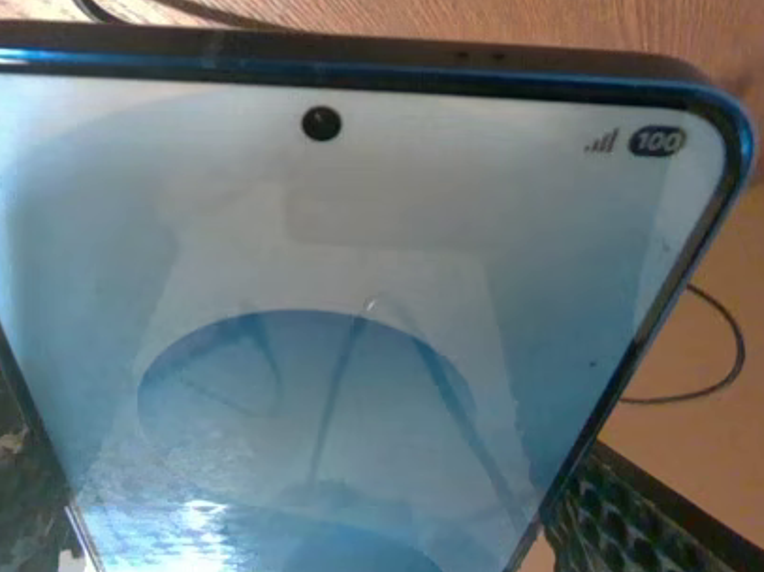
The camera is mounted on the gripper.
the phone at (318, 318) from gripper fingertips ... 4 cm.
